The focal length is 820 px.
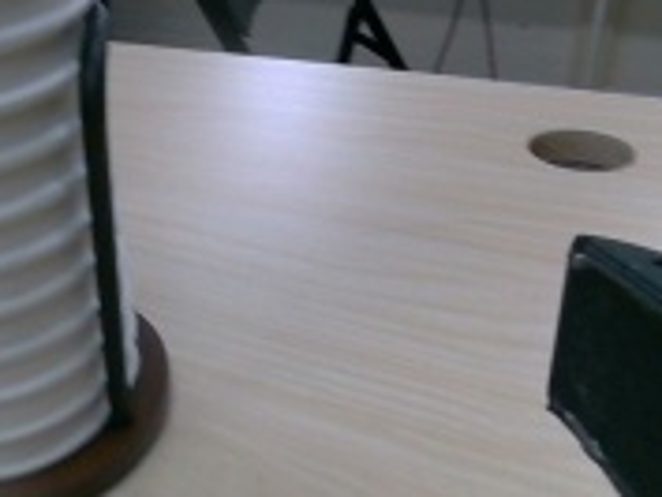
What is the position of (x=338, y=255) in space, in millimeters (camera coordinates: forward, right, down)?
(347, 2, 3)

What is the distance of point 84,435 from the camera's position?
9.02 inches

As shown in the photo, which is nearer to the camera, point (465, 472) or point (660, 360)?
point (660, 360)

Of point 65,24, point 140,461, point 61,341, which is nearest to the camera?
point 65,24

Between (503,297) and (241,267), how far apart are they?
10.3 centimetres

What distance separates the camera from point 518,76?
167.6 cm

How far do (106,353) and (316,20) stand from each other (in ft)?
5.21

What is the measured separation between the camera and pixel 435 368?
0.29 m

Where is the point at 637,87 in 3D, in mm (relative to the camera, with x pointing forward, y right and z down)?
(1634, 560, -302)

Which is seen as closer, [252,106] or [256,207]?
[256,207]

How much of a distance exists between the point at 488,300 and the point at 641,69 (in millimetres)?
1427

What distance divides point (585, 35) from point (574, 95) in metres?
1.19

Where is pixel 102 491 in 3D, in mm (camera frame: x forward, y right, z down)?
(230, -66, 71)

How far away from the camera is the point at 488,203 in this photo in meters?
0.39

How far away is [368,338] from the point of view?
11.81 inches

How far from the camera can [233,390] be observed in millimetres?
272

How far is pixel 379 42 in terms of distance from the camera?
1.22 metres

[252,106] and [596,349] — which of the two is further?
[252,106]

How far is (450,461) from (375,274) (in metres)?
0.10

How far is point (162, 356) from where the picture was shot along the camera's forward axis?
10.51 inches

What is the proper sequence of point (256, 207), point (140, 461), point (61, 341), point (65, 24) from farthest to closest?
point (256, 207), point (140, 461), point (61, 341), point (65, 24)

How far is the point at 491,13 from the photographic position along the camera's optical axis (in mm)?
1630

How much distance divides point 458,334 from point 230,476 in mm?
104
